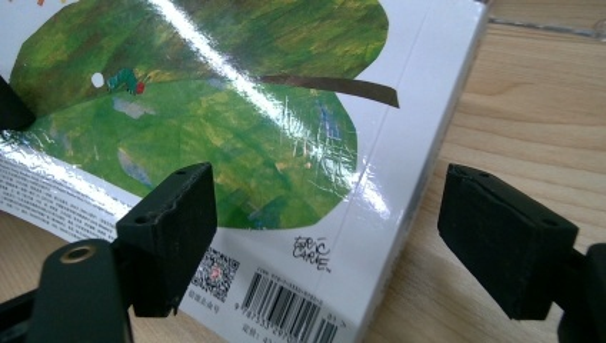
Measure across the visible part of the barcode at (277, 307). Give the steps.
Actual span ≈ 2.2 cm
Edges: (247, 292), (313, 325)
Span in pixels = √((313 - 247)² + (325 - 292)²) = 74 px
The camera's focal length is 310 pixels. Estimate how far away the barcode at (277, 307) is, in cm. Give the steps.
Distance from the camera = focal length × actual span / span in pixels = 310 × 2.2 / 74 = 9.2 cm
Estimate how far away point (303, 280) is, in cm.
9.6
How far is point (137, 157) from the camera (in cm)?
10.1
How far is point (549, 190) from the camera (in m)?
0.117
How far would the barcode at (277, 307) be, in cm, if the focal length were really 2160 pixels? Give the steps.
Distance from the camera = focal length × actual span / span in pixels = 2160 × 2.2 / 74 = 64.2 cm
